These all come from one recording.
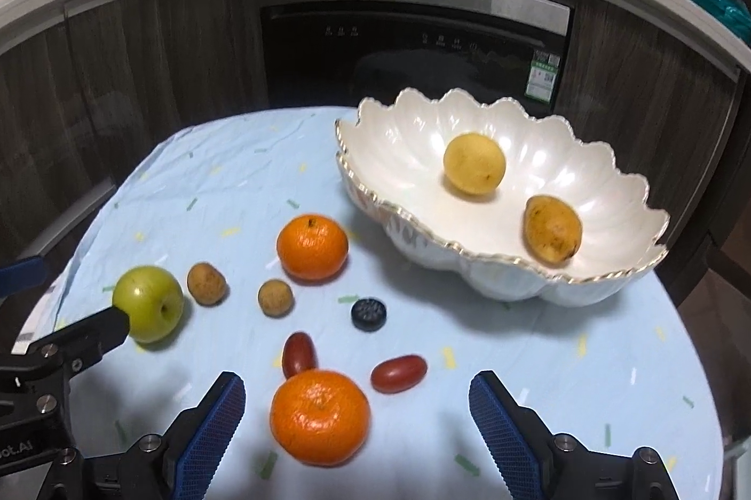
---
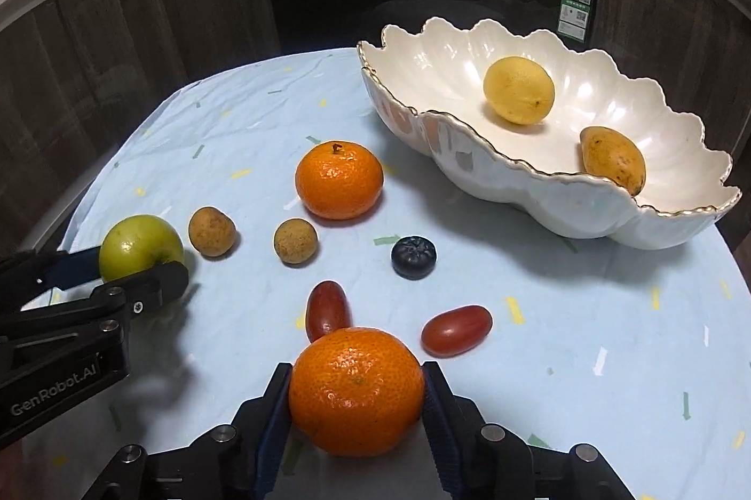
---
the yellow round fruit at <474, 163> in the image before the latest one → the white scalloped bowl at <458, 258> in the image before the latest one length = 124 mm
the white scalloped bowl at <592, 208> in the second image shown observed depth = 98 mm
